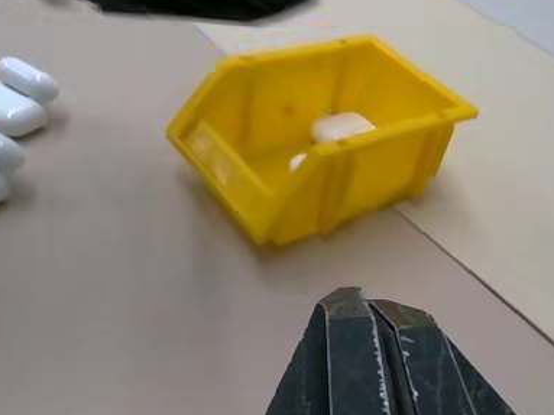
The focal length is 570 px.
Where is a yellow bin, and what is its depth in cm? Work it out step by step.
Location: (246, 120)
Edges: (223, 61), (397, 200)
Size in the image = √((397 − 223)² + (200 − 61)²) = 223 px
Physical size ≈ 14.7 cm
Distance = focal length × physical size / size in the image = 570 × 14.7 / 223 = 37.6 cm
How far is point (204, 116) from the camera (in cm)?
36.9
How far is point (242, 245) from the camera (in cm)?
34.5
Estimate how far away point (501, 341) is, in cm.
33.7
